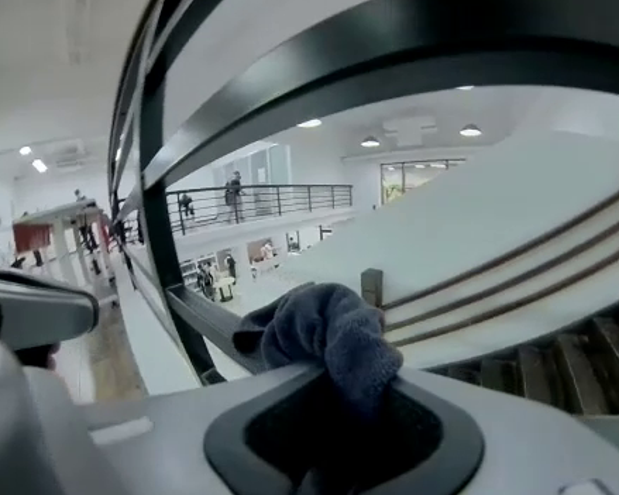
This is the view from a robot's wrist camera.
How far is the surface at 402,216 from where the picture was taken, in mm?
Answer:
Roughly 1461 mm from the viewpoint.
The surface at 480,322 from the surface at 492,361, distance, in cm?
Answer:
Just about 30.0 cm.
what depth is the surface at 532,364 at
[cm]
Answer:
It's 73.3 cm away.
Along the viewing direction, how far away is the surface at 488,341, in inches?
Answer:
It's roughly 43.2 in from the lens.
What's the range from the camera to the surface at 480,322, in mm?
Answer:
The depth is 1138 mm.
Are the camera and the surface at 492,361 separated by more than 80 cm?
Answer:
yes
